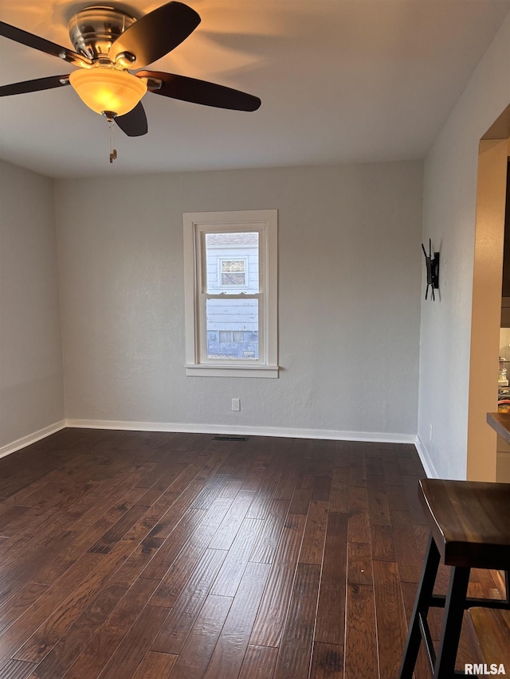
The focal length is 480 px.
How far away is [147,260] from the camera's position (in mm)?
4754

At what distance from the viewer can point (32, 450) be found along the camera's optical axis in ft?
14.2

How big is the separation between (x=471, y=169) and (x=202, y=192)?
272 cm

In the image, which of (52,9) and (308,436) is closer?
(52,9)

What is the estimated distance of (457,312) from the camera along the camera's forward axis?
9.06 ft

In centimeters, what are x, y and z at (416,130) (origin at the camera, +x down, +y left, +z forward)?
(-147, -114, 338)

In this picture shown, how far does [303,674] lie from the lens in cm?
176

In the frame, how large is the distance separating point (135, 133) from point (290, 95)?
0.93 m

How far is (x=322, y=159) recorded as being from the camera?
4152 mm

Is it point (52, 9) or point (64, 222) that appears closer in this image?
point (52, 9)

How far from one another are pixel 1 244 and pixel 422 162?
373 cm

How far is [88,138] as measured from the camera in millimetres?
3496

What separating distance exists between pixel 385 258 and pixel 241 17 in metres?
2.76

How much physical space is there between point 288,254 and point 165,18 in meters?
3.06

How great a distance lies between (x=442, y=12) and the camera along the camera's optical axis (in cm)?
193

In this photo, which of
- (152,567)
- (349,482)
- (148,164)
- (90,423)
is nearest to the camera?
(152,567)

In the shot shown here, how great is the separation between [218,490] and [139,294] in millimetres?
2269

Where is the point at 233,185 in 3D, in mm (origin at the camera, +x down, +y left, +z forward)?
(-1456, 200, 4535)

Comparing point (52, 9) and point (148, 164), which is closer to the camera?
point (52, 9)

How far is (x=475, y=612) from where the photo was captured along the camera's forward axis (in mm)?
1338

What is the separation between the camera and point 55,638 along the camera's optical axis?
196 centimetres

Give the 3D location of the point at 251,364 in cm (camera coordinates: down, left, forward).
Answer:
(25, 3, 467)

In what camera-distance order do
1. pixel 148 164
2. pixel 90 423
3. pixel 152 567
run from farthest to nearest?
pixel 90 423 > pixel 148 164 > pixel 152 567
